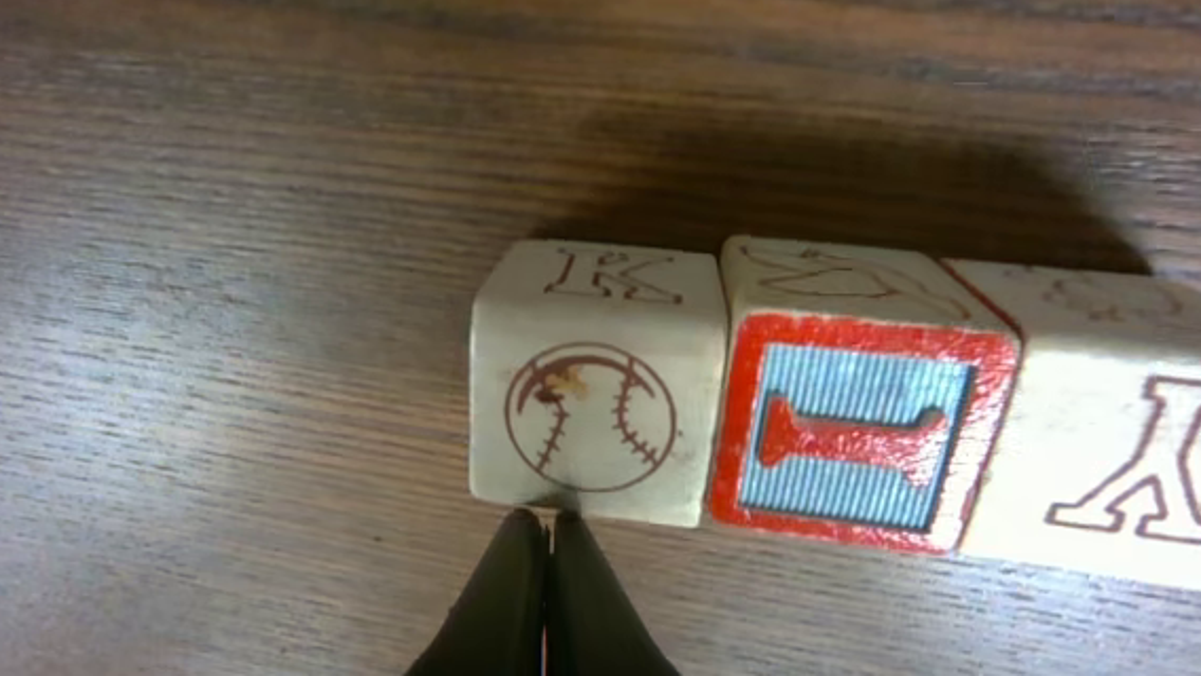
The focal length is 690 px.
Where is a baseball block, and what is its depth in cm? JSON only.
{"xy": [590, 419], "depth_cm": 8.4}
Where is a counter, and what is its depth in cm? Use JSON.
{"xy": [191, 233], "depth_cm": 12.0}
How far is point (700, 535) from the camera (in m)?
0.12
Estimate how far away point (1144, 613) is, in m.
0.11
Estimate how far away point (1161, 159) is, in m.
0.09
